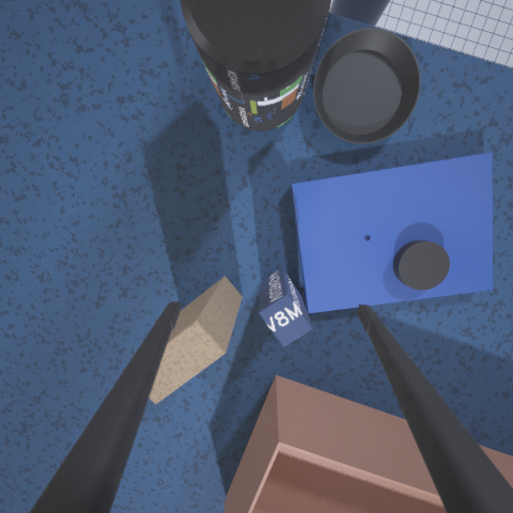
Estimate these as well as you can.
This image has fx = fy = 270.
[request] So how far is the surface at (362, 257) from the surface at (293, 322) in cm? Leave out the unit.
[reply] 9.9
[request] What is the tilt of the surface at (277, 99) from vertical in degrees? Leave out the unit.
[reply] 0
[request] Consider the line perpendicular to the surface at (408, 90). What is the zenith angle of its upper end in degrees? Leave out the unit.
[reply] 50
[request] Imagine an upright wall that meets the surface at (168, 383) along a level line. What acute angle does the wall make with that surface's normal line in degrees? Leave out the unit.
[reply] 0
